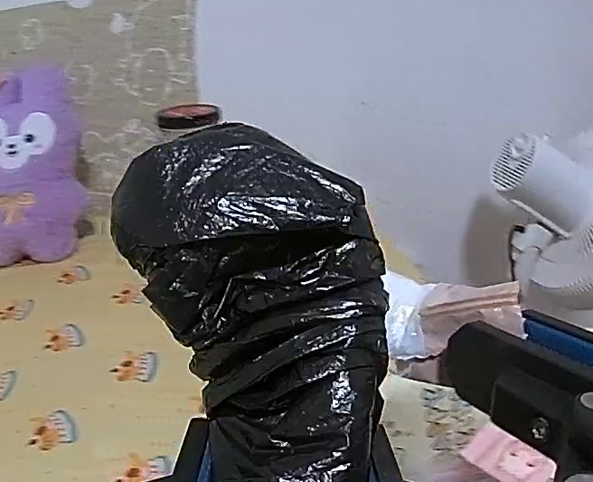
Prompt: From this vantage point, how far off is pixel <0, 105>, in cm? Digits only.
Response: 55.4

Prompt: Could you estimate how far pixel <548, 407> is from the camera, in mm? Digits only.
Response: 90

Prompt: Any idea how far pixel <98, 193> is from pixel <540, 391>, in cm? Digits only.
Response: 66.6

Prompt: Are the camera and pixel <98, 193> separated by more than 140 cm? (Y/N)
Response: N

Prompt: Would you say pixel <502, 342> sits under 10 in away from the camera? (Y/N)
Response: Y

